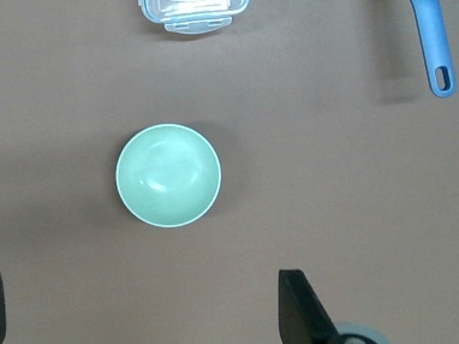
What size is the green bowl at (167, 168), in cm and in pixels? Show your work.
Physical size ≈ 13.6 cm
Edges: (117, 175), (220, 175)
Size in pixels = 220 - 117 = 103 px
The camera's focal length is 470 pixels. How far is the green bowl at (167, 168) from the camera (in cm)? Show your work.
Depth = focal length × physical size / size in pixels = 470 × 13.6 / 103 = 62.1 cm
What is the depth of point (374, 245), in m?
0.642
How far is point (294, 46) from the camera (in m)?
0.625
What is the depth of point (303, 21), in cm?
62.2
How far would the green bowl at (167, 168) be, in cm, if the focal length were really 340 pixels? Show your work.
Depth = focal length × physical size / size in pixels = 340 × 13.6 / 103 = 44.9 cm
